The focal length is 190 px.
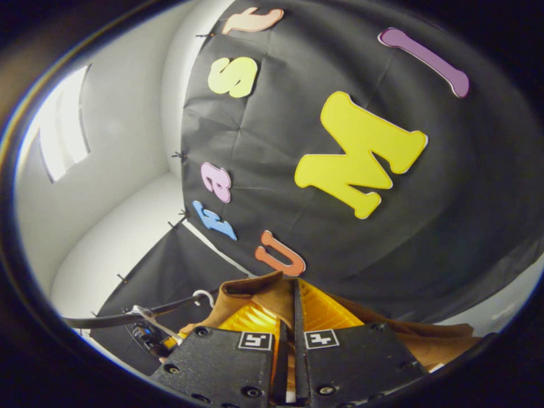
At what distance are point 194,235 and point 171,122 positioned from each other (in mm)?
1270

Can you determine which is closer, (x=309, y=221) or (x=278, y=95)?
(x=278, y=95)

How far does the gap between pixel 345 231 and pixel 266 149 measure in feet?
1.342

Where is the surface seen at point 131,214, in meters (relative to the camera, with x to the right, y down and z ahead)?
(-1.430, 0.105, 1.426)

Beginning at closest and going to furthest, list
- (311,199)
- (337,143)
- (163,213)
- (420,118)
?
(420,118), (337,143), (311,199), (163,213)

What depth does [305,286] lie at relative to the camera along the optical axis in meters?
0.125

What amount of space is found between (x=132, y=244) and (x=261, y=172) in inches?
55.23

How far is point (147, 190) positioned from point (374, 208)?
6.937ft

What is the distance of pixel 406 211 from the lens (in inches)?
16.43

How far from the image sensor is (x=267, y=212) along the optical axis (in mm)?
728

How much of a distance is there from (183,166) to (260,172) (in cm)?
56.5

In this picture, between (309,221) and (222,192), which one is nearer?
(309,221)

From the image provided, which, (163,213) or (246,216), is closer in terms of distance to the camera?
(246,216)

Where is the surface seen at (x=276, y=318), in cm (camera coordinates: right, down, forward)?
(0.1, 7.4, 8.5)

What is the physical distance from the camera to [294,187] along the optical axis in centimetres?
59.4

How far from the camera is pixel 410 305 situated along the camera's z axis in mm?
595

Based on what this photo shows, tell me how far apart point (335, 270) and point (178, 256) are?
0.919 meters

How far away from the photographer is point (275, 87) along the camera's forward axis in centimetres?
45.1

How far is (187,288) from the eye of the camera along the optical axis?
0.885 meters

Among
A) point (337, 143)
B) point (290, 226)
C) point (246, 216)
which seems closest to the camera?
point (337, 143)

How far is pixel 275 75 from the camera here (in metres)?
0.426

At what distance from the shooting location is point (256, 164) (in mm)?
640

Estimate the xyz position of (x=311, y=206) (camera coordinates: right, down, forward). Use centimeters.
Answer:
(13.0, 0.9, 59.6)
